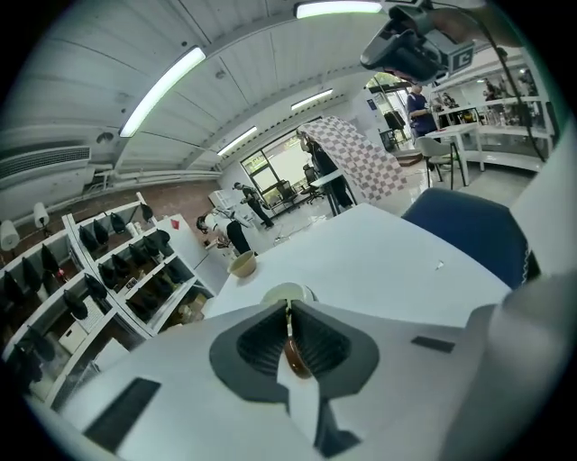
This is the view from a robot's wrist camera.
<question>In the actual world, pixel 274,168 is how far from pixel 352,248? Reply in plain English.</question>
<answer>The segment joining pixel 274,168 and pixel 352,248 has a length of 5.5 meters.</answer>
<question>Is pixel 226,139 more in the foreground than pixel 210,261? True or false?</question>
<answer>False.</answer>
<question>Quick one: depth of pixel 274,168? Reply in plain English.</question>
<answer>The depth of pixel 274,168 is 5.1 meters.</answer>
